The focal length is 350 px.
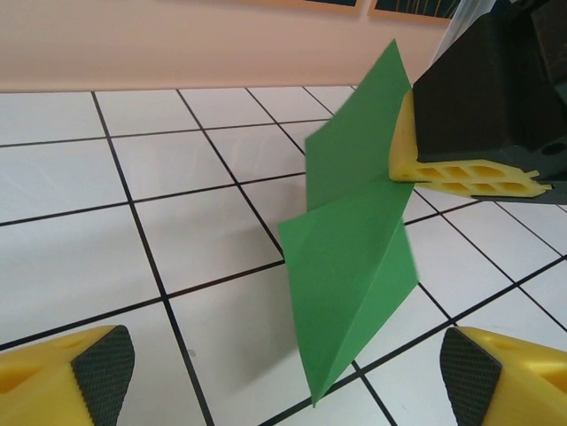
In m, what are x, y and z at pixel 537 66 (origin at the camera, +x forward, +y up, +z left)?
(0.110, 0.047, -0.081)

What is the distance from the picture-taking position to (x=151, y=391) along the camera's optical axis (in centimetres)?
19.6

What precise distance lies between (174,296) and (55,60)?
335 millimetres

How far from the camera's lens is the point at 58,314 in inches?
8.48

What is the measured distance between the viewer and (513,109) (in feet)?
0.358

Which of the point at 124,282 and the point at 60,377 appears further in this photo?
the point at 124,282

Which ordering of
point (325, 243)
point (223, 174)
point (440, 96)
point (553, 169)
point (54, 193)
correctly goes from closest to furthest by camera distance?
1. point (553, 169)
2. point (440, 96)
3. point (325, 243)
4. point (54, 193)
5. point (223, 174)

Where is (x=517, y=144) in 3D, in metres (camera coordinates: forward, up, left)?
(0.104, 0.021, -0.071)

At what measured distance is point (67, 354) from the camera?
7.4 centimetres

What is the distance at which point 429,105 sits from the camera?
136mm

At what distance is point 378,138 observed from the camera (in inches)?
7.82

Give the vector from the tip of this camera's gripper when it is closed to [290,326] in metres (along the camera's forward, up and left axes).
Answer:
(0.152, -0.044, -0.004)

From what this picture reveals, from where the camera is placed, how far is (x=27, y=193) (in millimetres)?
278

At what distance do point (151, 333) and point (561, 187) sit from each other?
22.1cm

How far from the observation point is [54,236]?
25.6cm

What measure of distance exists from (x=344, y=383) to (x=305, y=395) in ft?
0.092

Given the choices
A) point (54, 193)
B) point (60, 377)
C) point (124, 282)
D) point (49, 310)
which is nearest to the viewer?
point (60, 377)

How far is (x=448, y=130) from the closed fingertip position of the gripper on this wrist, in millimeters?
92

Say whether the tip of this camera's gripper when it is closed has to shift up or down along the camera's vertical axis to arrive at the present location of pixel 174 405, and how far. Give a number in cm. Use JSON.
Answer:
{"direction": "down", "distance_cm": 7.1}

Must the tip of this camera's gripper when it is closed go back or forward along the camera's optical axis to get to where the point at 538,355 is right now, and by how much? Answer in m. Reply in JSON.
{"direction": "back", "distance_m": 0.021}

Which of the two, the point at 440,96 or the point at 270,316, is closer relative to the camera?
the point at 440,96

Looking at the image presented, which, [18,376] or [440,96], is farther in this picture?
[440,96]

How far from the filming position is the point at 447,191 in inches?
6.30

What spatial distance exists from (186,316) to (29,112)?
11.24 inches

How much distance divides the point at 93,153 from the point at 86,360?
0.303 m

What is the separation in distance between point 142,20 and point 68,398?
0.455m

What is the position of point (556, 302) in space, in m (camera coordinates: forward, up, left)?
(0.323, -0.081, -0.256)
